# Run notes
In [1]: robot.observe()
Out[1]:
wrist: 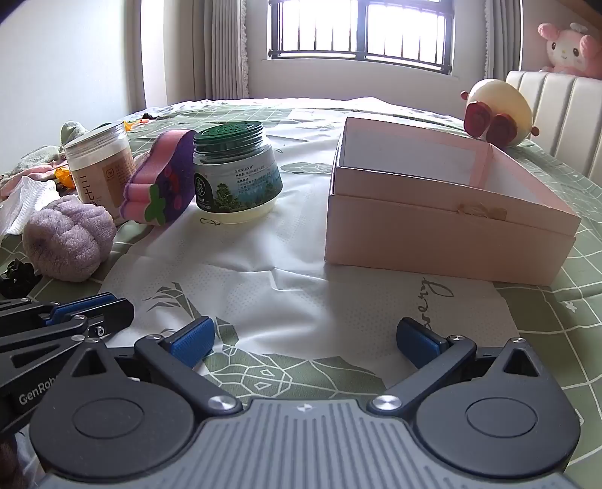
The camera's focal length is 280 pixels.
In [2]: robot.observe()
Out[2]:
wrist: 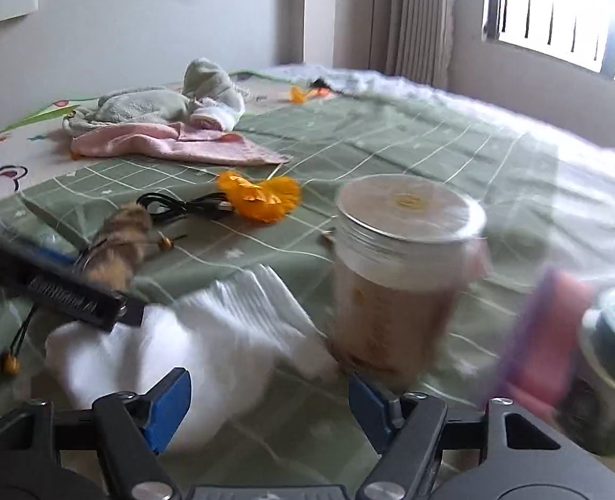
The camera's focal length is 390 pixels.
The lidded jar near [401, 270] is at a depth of 175 millimeters.
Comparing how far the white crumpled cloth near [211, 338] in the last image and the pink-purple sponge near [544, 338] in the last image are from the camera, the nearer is the pink-purple sponge.
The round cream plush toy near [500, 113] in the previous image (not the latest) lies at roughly 560 millimeters from the camera.
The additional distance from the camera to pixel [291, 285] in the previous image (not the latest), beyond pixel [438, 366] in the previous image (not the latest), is 104 millimeters.
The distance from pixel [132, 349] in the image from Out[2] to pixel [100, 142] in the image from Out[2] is 434 millimeters.
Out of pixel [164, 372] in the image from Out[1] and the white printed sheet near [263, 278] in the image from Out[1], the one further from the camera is the white printed sheet near [263, 278] in the image from Out[1].
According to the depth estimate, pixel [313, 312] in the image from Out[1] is 158 millimeters from the camera.
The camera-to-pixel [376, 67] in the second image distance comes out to 2093 millimeters.
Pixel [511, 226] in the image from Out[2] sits 367 millimeters from the camera.
